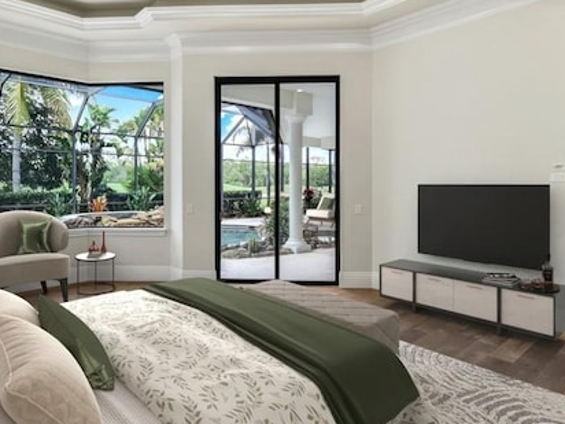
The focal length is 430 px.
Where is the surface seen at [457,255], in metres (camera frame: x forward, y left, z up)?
(4.34, -1.74, -0.43)

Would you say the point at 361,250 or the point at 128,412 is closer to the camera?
the point at 128,412

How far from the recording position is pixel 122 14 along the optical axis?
196 inches

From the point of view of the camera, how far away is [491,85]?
417 centimetres

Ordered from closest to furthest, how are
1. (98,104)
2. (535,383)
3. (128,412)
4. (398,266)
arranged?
(128,412) < (535,383) < (398,266) < (98,104)

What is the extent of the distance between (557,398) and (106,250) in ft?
15.1

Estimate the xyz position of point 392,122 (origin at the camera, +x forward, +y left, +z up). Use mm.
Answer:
(5008, -1283, 1043)

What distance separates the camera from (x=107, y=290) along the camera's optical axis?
520 cm

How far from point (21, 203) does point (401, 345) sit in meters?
4.62

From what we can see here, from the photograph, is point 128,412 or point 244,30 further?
point 244,30

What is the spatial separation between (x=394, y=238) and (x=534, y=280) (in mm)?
1551

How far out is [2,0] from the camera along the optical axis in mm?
4252

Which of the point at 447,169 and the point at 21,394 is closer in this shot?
the point at 21,394

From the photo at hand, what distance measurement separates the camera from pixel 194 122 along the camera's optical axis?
5.29 metres

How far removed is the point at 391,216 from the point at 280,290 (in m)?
2.49

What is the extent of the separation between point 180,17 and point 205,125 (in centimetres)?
126

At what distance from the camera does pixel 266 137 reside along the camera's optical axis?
17.8 ft

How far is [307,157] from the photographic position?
542 cm

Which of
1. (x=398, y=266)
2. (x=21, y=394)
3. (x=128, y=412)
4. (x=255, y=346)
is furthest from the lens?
(x=398, y=266)

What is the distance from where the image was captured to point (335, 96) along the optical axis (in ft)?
17.3

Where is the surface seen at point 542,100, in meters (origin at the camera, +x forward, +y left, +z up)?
(3.83, -2.30, 0.99)

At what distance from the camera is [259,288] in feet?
9.97

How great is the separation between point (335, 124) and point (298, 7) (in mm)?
1433
